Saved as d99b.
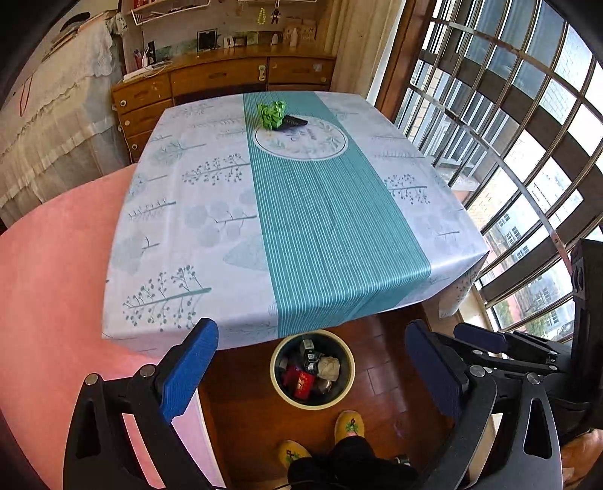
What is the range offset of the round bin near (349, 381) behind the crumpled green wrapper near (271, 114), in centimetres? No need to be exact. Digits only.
17
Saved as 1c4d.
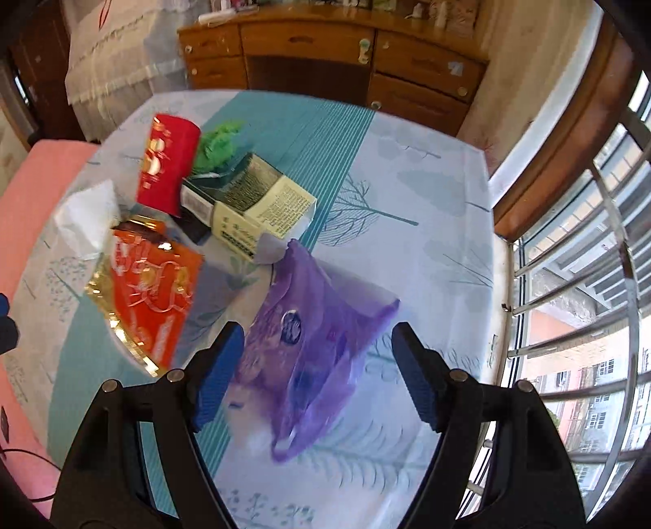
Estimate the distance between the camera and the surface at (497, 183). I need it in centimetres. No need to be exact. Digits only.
45
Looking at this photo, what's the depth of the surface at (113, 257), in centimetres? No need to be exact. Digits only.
18
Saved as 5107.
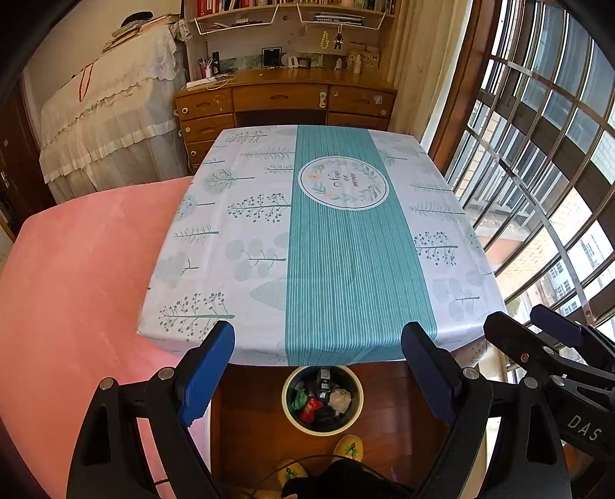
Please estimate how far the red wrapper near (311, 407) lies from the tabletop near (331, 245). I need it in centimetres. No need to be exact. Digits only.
59
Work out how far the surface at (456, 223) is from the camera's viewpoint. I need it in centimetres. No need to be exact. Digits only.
46
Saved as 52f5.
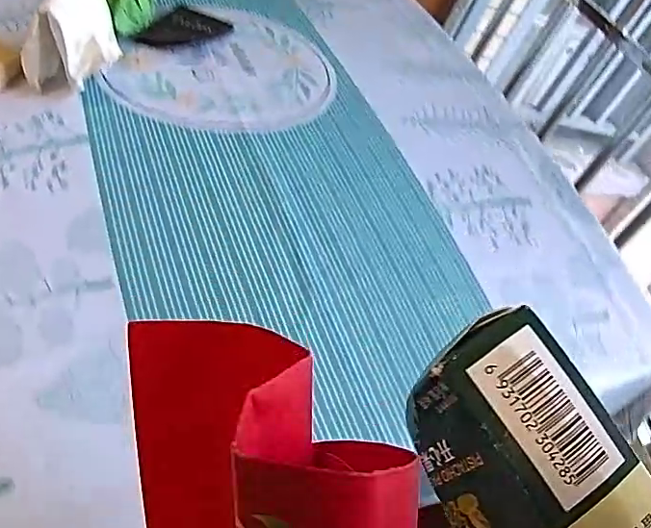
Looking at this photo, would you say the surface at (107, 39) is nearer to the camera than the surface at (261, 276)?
No.
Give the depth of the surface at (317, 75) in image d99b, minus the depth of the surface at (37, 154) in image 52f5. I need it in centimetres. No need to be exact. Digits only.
55
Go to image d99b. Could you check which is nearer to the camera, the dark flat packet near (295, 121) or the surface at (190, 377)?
surface at (190, 377)
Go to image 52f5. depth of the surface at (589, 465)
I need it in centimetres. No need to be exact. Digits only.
12
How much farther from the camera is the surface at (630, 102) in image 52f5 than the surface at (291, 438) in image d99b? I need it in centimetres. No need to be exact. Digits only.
14
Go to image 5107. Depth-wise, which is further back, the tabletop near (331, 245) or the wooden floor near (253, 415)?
wooden floor
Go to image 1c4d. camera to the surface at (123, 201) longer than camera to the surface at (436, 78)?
No.
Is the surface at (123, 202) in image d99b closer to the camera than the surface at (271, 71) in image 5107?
Yes.
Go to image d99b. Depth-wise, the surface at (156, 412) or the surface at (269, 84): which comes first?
surface at (156, 412)
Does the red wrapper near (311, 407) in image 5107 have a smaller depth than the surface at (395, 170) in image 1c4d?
No.
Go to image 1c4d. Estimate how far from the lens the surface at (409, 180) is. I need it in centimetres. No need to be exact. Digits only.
26
